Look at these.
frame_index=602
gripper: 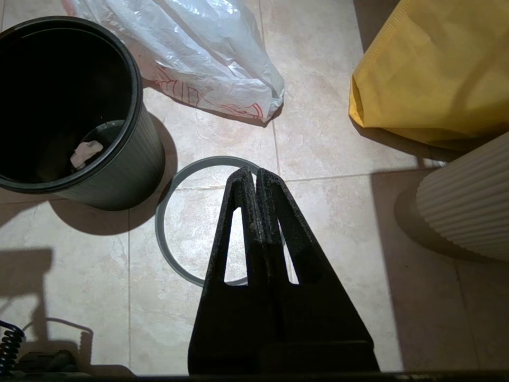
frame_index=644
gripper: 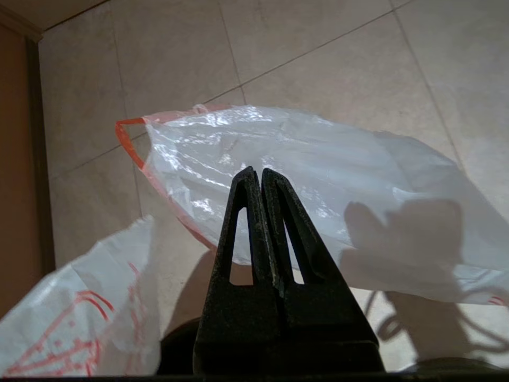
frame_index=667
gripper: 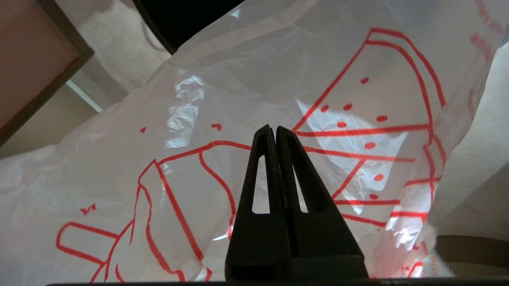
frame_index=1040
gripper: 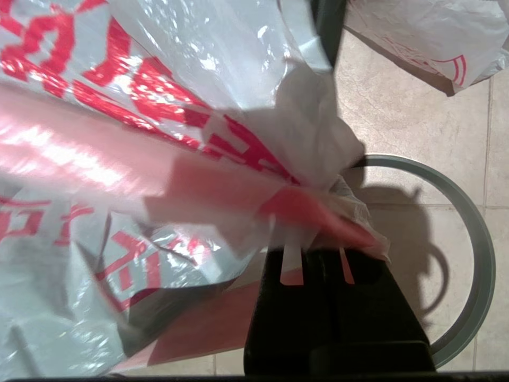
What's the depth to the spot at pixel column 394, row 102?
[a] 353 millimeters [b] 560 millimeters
[a]
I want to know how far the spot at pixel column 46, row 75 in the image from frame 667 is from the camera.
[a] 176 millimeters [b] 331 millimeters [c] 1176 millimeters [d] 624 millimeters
[d]
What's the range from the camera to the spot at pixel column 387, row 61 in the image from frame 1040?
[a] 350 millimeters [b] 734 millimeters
[a]
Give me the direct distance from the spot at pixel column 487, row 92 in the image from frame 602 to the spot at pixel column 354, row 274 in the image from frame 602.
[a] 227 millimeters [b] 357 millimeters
[b]
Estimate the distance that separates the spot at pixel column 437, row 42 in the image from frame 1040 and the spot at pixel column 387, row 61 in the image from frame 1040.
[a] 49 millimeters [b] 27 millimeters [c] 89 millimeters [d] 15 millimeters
[c]
